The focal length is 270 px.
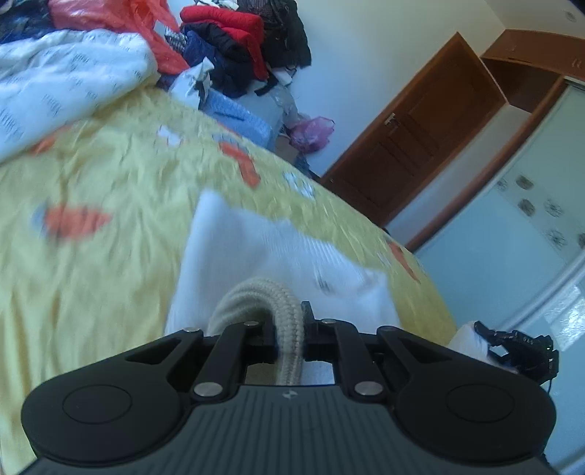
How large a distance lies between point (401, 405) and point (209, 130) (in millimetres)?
597

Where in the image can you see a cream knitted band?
(255, 296)

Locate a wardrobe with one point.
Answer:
(529, 227)

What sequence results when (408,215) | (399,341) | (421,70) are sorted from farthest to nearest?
1. (408,215)
2. (421,70)
3. (399,341)

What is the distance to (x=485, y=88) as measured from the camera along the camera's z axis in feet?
5.852

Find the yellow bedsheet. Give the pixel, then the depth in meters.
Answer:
(91, 175), 0.254 meters

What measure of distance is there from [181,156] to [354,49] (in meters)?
2.088

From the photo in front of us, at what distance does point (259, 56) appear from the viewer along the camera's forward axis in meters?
1.337

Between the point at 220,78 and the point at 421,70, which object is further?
the point at 421,70

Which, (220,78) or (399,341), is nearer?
(399,341)

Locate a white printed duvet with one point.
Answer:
(65, 84)

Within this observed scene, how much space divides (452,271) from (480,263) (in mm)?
174

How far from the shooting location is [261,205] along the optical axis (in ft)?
1.528

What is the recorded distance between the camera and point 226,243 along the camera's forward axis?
11.99 inches

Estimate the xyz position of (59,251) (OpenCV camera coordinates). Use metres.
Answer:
(-0.202, 0.007, 0.178)

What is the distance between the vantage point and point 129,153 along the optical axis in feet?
1.006

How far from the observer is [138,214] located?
273mm

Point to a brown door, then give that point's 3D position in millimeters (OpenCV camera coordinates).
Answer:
[409, 145], at (1100, -891, 2220)

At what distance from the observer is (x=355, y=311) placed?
392 millimetres

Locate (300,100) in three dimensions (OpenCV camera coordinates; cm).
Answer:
(9.6, -117.7, 203.3)

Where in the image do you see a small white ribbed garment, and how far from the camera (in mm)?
(255, 249), 346 mm

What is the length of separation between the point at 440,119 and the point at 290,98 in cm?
143.0

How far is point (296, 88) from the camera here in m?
1.967
